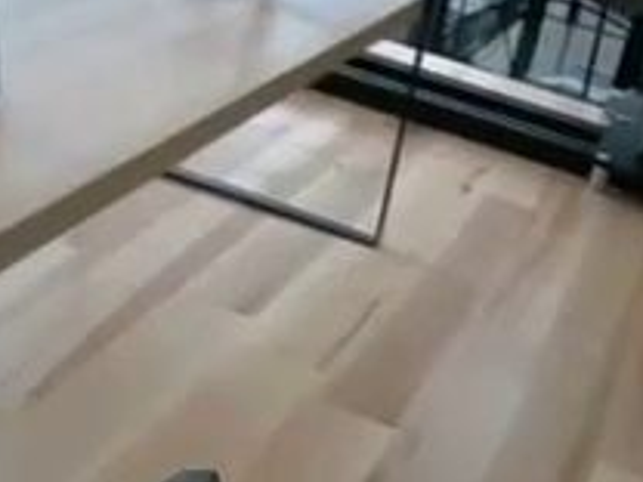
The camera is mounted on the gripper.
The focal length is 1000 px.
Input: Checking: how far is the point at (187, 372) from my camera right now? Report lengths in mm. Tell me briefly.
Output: The point at (187, 372) lies at roughly 456 mm from the camera.
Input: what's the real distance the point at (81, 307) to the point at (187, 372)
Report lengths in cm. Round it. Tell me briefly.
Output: Measured in 3D, the distance from the point at (81, 307) to the point at (187, 372) is 7 cm.
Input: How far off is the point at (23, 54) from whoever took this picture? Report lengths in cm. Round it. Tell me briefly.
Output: The point at (23, 54) sits 35 cm from the camera.
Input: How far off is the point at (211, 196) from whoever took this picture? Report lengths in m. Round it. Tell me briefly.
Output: From the viewpoint of this photo, the point at (211, 196) is 0.62 m away.
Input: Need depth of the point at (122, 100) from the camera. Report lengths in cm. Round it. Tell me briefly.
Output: In camera coordinates, the point at (122, 100) has a depth of 33 cm.
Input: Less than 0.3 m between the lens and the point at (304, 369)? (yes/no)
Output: No
